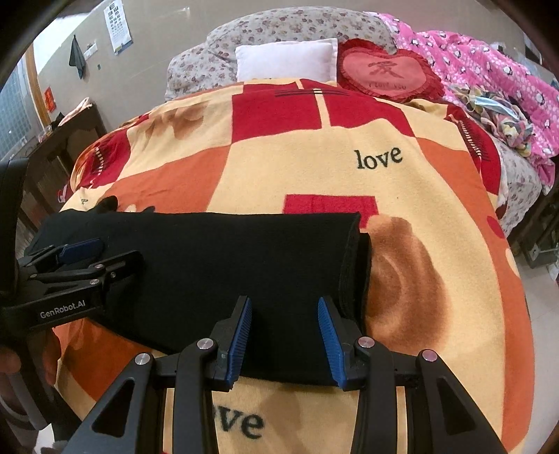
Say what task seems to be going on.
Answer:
The black garment seems to be being folded on the bed.
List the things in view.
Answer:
Black garment, patterned bed cover, white cushion, red heart-shaped cushion, sofa, pink cloth, gripper jaws
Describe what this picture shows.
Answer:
A black garment that looks like folded pants lies on a bed with a colourful patterned cover, with gripper jaws in front and cushions on a sofa behind.
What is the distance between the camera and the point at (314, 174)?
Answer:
213 mm
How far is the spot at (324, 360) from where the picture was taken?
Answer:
107 mm
